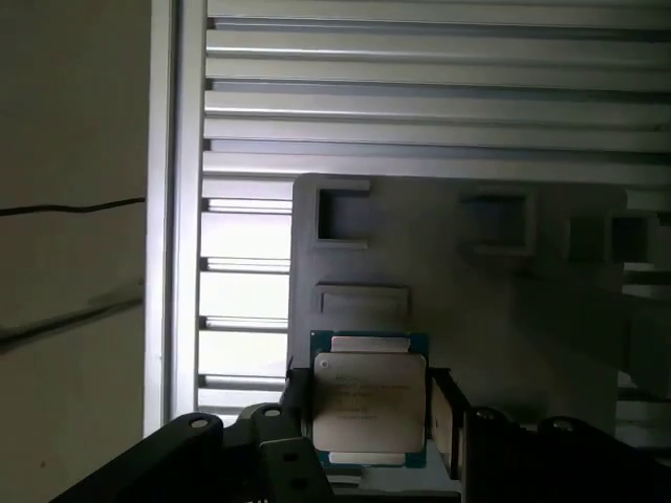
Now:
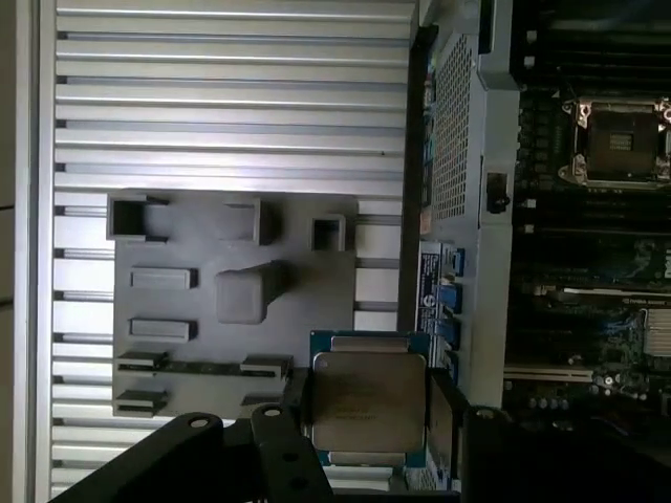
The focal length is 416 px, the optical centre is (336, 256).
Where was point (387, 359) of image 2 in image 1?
moved
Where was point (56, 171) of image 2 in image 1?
[203, 150]
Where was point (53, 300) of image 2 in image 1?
[199, 328]
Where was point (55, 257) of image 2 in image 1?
[200, 269]
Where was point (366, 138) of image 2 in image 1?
[639, 109]
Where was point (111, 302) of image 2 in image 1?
[283, 331]
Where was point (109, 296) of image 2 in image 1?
[280, 323]
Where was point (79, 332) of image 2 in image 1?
[231, 373]
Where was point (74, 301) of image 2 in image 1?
[224, 330]
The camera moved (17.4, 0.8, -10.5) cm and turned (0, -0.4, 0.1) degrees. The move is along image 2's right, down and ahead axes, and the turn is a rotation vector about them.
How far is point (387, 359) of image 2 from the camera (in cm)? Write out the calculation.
In image 1: it moved, so can't triangulate
Depth by eye ≈ 15.6 cm
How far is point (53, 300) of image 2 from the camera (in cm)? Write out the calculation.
In image 1: (199, 328)
Lens distortion: small
Corrected for the turn = (199, 328) rotated by (0, 0.4, -0.1) degrees = (202, 328)
Shift in x = 202 - 53 = 149 px
Pixels from centre = 202 - 336 = -134 px
Depth = (focal length × move right - pixels from centre × move ahead) / shift = (416 × 17.4 - (-134) × (-10.5)) / 149 = (7238.4 - 1407) / 149 = 5831.4 / 149 = 39.1 cm
